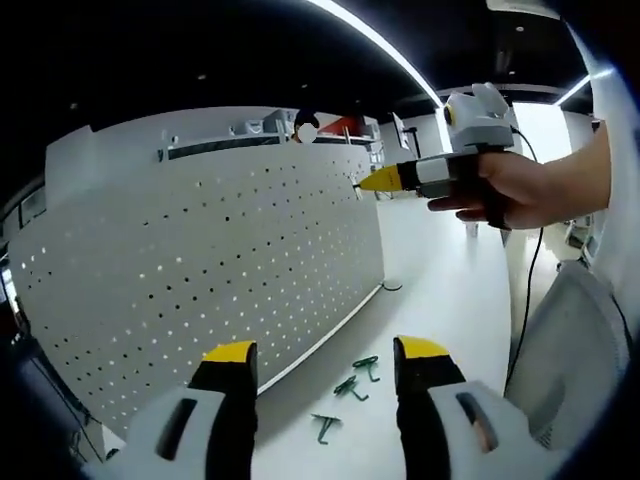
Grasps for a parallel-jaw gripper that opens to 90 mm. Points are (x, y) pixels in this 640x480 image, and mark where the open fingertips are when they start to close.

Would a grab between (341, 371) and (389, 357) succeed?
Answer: Yes

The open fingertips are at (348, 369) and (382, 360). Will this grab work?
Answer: Yes

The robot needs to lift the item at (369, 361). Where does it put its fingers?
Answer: [[342, 369], [387, 358]]

